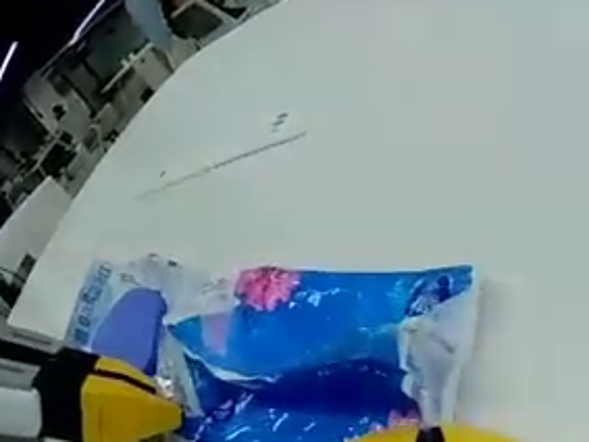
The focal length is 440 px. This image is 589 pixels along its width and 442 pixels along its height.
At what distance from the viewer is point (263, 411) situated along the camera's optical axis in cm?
16.8

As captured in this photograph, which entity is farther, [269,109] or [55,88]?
[55,88]

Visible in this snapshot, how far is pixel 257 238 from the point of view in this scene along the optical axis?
286mm

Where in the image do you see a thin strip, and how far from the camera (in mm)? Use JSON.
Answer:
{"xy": [223, 163], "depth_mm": 413}

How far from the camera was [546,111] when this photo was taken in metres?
0.195

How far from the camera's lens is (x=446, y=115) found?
24.6 cm

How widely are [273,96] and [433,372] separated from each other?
0.381m

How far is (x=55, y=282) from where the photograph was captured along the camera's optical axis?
0.592 metres

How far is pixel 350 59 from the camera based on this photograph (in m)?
0.397

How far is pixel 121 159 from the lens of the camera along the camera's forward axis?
78.0cm

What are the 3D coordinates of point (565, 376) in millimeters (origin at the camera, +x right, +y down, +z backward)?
(84, 51, -115)

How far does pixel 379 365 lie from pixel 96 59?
5616 mm

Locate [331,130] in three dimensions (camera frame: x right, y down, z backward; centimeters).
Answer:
(2.6, -6.7, -31.9)

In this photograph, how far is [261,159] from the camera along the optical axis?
14.37 inches

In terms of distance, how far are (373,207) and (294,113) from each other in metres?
0.184

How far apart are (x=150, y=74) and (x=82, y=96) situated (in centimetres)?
119.8

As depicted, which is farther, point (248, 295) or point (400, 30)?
point (400, 30)

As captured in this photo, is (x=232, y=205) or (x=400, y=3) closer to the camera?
(x=232, y=205)
